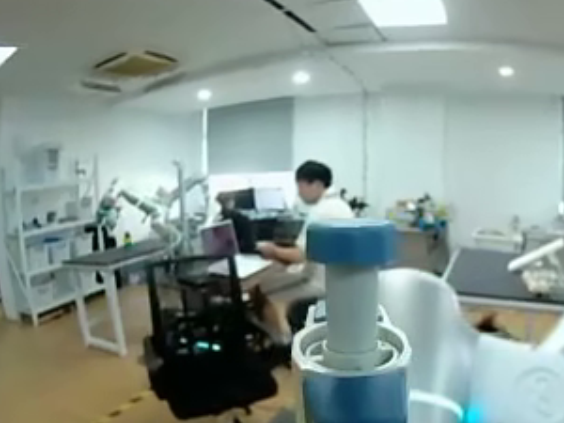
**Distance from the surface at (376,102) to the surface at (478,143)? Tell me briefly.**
About 1.47 m, straight-line.

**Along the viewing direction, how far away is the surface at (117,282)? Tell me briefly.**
5.00 m.

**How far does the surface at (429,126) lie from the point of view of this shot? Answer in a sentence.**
That's 4.90 m.

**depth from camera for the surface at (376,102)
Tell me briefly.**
Maybe 5.25 m.

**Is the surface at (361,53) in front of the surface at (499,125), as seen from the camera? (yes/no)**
Yes.

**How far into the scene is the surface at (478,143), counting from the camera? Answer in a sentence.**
The camera is 4.64 m from the surface at (478,143).

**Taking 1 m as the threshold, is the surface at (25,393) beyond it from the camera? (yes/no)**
Yes.

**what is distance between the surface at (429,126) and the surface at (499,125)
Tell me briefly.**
About 0.92 m, straight-line.

